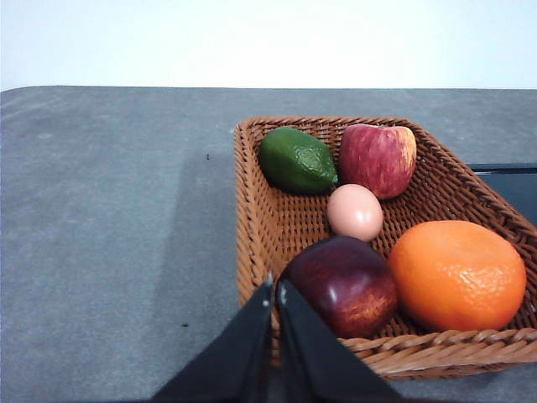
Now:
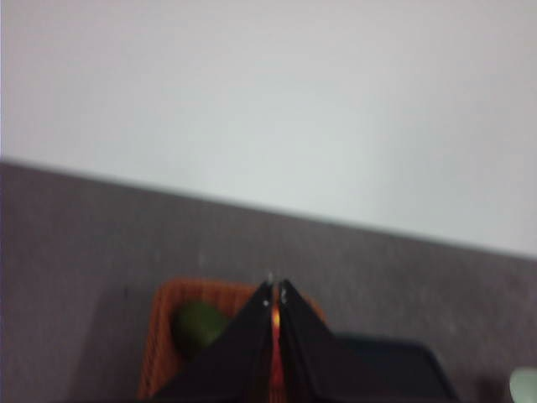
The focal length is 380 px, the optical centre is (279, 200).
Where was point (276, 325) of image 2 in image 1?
on the gripper
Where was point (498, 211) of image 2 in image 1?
out of view
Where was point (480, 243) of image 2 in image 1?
out of view
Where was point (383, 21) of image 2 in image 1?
out of view
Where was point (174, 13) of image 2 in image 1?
out of view
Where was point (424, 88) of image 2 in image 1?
out of view
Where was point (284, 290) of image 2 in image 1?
on the gripper
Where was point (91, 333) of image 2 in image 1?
[182, 186]
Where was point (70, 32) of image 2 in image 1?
out of view
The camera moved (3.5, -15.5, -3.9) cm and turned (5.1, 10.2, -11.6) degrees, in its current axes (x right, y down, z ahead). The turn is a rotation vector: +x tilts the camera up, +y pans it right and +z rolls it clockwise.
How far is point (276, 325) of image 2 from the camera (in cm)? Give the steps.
In image 1: it moves with the camera, so can't triangulate
Estimated depth ≈ 10.7 cm
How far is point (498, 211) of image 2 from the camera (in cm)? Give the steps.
In image 1: out of view, so can't triangulate
Estimated depth ≈ 90.2 cm
